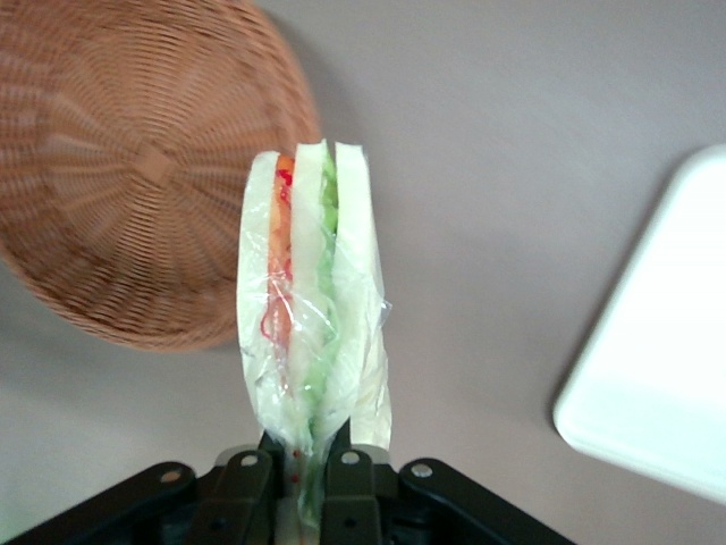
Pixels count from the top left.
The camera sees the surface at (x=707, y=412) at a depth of 37.4 cm.
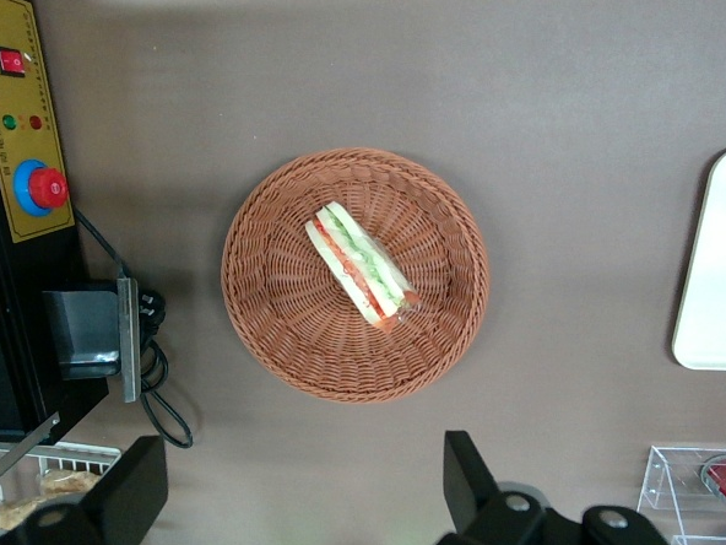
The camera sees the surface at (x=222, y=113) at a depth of 53.0 cm.
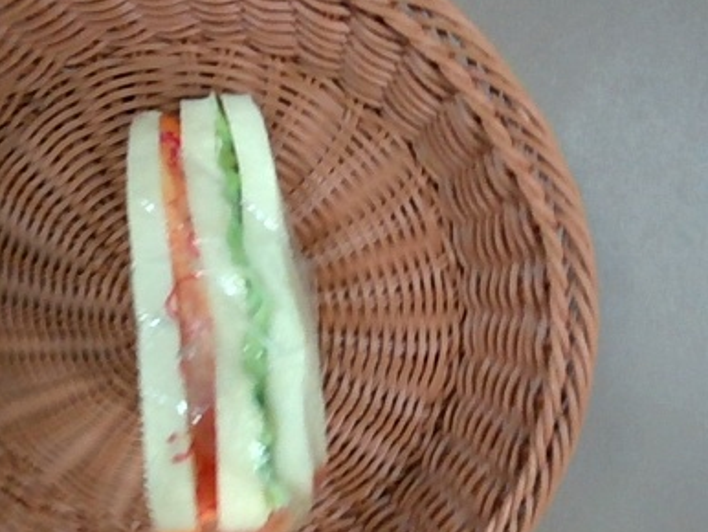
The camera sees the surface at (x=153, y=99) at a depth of 26.7 cm.
